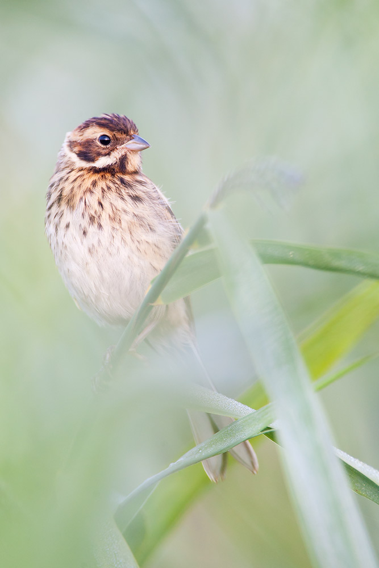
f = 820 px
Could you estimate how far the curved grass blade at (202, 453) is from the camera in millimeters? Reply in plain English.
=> Estimated at 308 mm.
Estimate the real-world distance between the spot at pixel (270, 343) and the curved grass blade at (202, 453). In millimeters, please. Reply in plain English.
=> I'd say 66 mm.
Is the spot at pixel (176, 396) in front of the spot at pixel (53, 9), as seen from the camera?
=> Yes
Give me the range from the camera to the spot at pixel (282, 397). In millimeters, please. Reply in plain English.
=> The camera is 258 mm from the spot at pixel (282, 397).
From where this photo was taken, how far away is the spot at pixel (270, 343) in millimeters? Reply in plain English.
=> Looks like 264 mm.
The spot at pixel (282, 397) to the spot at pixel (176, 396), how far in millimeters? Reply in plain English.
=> Close to 62 mm.
